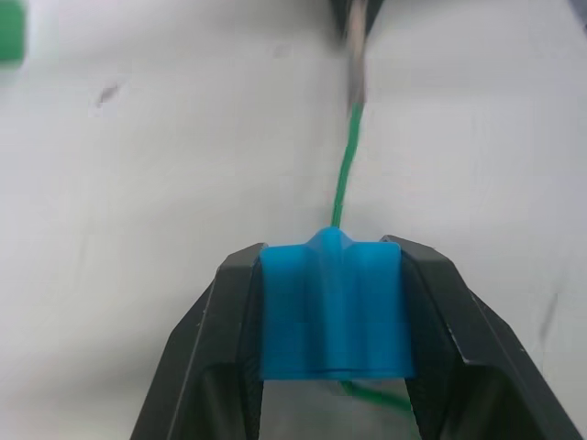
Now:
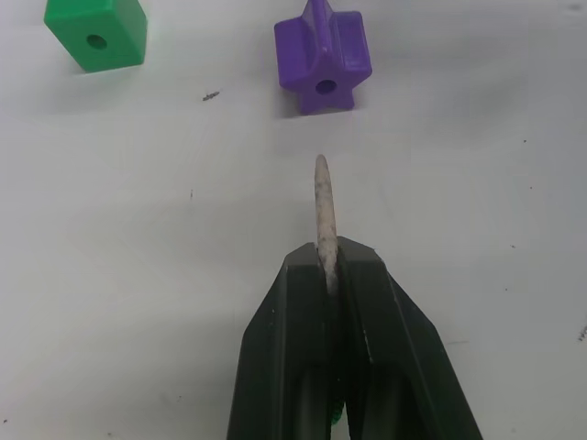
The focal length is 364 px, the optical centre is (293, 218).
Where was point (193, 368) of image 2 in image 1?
[110, 399]
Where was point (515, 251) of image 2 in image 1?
[465, 224]
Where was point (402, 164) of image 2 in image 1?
[335, 136]
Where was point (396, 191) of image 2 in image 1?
[330, 168]
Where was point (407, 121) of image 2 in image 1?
[339, 86]
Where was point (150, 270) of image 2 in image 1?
[54, 290]
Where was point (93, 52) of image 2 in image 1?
out of view
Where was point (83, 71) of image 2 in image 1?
out of view
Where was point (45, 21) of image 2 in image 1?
out of view
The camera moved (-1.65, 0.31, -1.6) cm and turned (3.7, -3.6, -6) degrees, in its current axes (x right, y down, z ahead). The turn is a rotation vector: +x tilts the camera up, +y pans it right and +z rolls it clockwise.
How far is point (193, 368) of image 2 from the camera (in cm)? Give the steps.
Match in image 1: (110, 399)
Lens distortion: small
Corrected for the turn = (110, 399) rotated by (-3.7, 3.6, 6) degrees = (113, 404)
Parallax in x = 113 − 193 = -80 px
Pixels from centre = 113 − 293 = -180 px
Depth = (focal length × move right − pixels from centre × move ahead) / parallax = (364 × (-1.65) − (-180) × (-1.6)) / (-80) = (-600.6 − 288) / (-80) = -888.6 / (-80) = 11.1 cm
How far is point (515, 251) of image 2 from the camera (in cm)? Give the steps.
Match in image 1: (465, 224)
Lens distortion: small
Corrected for the turn = (465, 224) rotated by (-3.7, 3.6, 6) degrees = (492, 268)
Parallax in x = 492 − 515 = -23 px
Pixels from centre = 492 − 293 = 199 px
Depth = (focal length × move right − pixels from centre × move ahead) / parallax = (364 × (-1.65) − 199 × (-1.6)) / (-23) = (-600.6 − (-318.4)) / (-23) = -282.2 / (-23) = 12.3 cm
